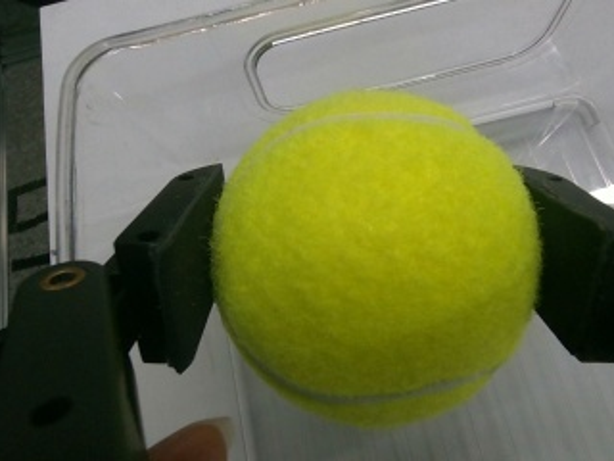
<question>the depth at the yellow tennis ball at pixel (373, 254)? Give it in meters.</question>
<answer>0.069 m.</answer>
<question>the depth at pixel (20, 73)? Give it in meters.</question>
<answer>1.100 m.</answer>
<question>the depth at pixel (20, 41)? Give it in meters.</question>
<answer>1.131 m.</answer>
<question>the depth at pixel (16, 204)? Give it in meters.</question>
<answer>0.982 m.</answer>
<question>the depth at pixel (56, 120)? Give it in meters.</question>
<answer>0.189 m.</answer>
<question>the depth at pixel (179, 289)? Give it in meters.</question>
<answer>0.082 m.</answer>
